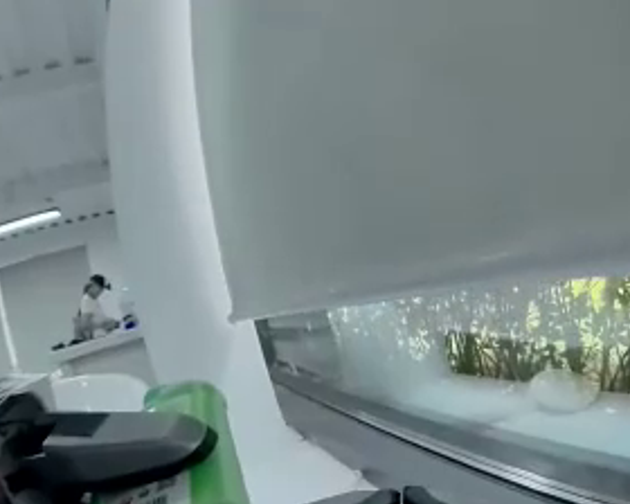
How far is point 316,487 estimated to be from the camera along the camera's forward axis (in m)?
0.499

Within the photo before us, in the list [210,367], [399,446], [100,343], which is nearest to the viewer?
[399,446]

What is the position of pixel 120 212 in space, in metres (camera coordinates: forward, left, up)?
(0.642, 0.371, 0.082)

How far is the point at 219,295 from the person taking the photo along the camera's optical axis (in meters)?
0.668

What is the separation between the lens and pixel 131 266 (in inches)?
24.95

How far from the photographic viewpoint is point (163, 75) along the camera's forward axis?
2.290ft

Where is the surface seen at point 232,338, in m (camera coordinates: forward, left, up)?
(0.663, 0.165, -0.166)

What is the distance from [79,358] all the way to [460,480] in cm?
145.6

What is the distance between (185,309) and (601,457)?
69.3cm

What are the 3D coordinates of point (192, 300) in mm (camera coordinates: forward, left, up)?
(653, 237, -87)

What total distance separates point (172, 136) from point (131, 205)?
0.158m

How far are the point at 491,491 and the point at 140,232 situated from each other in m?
0.705

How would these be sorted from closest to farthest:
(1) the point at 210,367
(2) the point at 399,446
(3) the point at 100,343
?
(2) the point at 399,446
(1) the point at 210,367
(3) the point at 100,343

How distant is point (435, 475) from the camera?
35.7cm

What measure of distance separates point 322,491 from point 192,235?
52.4cm

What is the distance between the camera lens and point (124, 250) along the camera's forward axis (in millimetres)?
635

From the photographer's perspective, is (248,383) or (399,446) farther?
(248,383)

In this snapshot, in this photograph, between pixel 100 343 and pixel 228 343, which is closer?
pixel 228 343

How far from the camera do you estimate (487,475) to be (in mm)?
309

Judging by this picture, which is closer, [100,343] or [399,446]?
[399,446]

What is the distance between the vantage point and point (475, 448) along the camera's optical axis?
36.8 centimetres

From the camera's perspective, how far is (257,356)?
672 mm

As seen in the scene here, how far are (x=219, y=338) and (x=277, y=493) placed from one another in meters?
0.312
